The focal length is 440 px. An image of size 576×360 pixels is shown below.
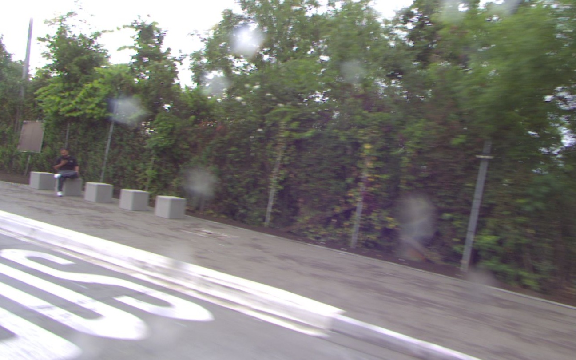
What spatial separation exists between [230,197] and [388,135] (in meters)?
5.11

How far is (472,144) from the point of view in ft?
28.1

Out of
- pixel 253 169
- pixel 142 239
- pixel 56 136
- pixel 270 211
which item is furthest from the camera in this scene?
pixel 56 136

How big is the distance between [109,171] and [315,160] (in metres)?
8.28

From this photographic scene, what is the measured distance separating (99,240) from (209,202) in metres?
4.97

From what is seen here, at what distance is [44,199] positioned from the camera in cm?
1266

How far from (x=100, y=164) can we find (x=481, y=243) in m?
12.9

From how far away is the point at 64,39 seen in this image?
16493 millimetres

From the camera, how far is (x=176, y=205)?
1129 cm

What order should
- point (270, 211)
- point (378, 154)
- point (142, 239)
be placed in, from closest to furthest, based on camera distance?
point (142, 239)
point (378, 154)
point (270, 211)

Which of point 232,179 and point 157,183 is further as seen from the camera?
point 157,183

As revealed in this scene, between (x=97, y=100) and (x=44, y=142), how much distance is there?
397 centimetres

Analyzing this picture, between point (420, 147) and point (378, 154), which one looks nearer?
point (420, 147)

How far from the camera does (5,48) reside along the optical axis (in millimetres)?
22994

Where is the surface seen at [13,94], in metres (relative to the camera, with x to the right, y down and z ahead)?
(-12.47, -3.75, 21.60)

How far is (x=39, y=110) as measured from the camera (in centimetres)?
1738

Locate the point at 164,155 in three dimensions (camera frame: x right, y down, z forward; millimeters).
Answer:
(-3785, -721, 14059)

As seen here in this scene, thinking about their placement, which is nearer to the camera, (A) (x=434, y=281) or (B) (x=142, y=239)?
(A) (x=434, y=281)

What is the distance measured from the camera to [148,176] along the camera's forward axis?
13988 millimetres

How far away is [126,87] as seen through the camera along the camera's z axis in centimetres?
1512

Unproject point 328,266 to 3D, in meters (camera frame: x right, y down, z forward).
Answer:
(0.72, 1.44, 7.53)

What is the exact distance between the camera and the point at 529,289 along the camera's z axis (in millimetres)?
7468

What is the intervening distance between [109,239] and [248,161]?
464 cm
